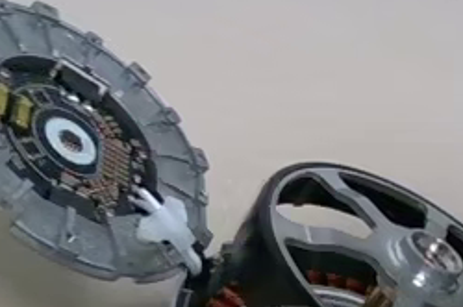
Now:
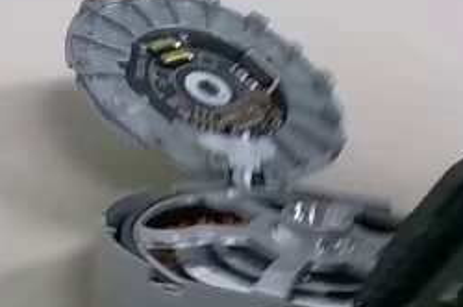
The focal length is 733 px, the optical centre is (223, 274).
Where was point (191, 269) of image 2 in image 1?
out of view
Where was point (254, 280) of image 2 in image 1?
out of view
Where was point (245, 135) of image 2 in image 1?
moved
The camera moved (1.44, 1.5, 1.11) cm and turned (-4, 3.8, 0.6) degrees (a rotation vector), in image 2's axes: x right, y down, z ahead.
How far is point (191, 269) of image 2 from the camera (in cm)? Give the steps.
Same point in image 1: out of view, so can't triangulate
Depth ≈ 14.3 cm
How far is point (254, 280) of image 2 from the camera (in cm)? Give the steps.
Same point in image 1: out of view, so can't triangulate
Depth ≈ 14.6 cm
